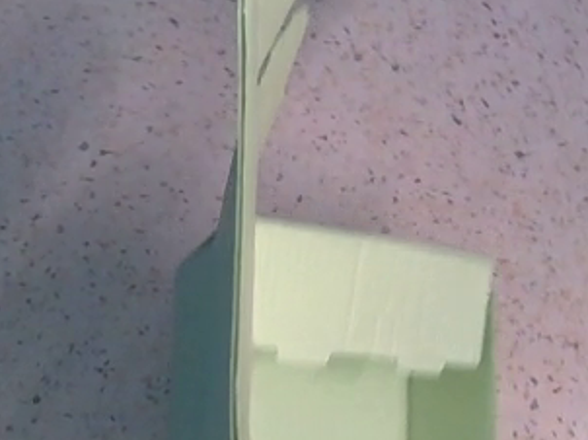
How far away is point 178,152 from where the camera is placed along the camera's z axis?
1.091 feet

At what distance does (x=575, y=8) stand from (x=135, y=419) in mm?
277

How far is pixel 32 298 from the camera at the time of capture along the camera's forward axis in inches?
11.98

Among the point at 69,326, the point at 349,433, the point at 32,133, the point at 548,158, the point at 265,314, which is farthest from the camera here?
the point at 548,158

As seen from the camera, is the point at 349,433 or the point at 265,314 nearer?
the point at 265,314

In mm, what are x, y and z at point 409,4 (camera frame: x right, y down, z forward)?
(53, -98, 370)

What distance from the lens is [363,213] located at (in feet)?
1.096

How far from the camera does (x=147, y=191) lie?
325 mm

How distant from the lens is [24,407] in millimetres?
290

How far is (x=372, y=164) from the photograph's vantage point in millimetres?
342

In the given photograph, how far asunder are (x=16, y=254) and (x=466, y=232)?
7.56 inches

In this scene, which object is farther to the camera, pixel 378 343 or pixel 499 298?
pixel 499 298

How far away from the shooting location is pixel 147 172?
0.328 m

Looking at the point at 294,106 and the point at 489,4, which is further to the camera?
the point at 489,4

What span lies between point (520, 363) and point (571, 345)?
2.4 cm

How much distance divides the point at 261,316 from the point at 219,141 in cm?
13.0

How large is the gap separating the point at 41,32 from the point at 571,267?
0.256 metres

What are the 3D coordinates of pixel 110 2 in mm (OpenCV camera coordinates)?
(-84, -98, 353)

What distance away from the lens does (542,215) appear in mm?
344

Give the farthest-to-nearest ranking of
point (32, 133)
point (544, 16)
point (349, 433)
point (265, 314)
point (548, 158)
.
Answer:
1. point (544, 16)
2. point (548, 158)
3. point (32, 133)
4. point (349, 433)
5. point (265, 314)

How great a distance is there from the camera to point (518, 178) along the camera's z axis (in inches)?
13.70

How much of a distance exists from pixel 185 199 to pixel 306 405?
10.4 centimetres

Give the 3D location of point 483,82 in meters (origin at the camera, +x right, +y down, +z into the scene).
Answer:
(0.085, -0.061, 0.361)
